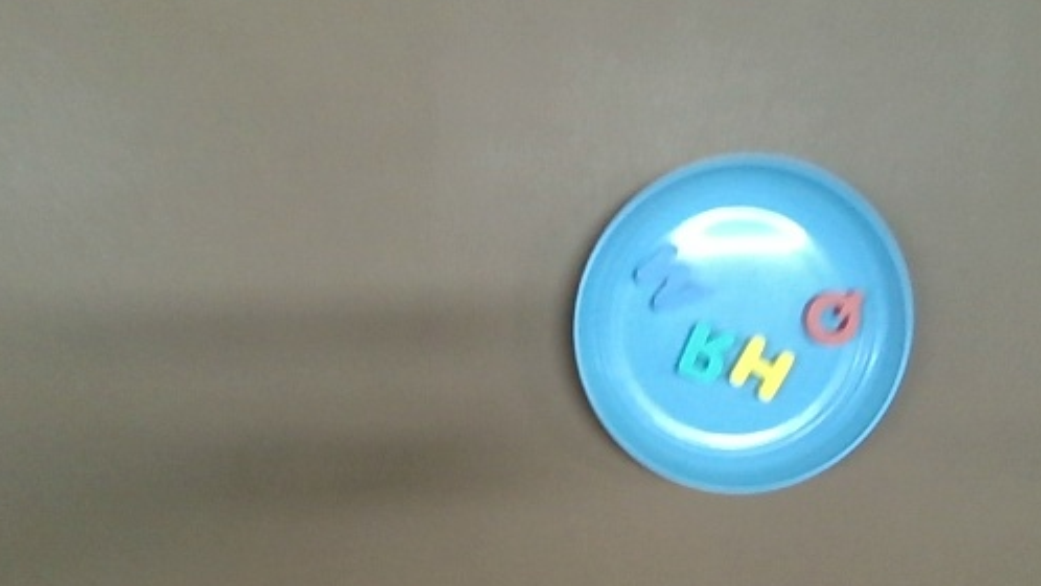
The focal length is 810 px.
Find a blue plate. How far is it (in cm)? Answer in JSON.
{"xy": [743, 317], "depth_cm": 49.2}
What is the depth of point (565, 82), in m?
0.476
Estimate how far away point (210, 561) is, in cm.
51.9
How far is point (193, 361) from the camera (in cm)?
49.9
